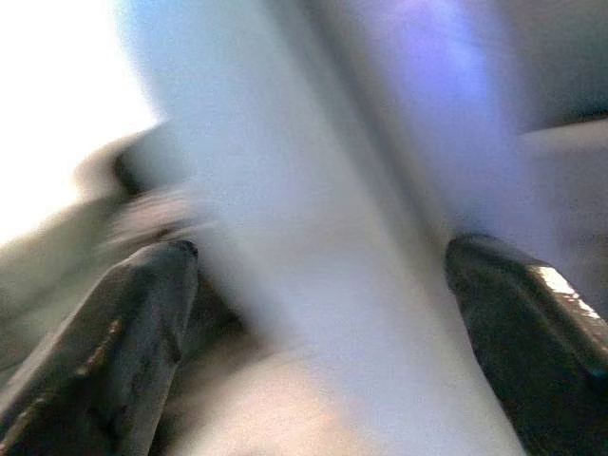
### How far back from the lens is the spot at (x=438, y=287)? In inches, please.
3.9 in.

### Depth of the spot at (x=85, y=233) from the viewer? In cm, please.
Looks like 80.6 cm.

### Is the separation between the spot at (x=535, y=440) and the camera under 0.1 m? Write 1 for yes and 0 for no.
1

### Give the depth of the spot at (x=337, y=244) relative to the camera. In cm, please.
10.2 cm or so.

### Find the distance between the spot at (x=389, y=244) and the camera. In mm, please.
Around 100 mm.

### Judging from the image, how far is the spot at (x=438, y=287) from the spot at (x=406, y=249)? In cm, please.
I get 1.3 cm.

